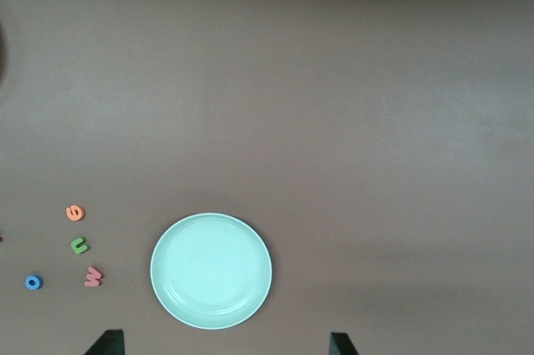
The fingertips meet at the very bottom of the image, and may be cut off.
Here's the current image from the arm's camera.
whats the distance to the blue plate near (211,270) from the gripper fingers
0.432 m
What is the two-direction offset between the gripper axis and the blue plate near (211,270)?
0.055 m left and 0.086 m down
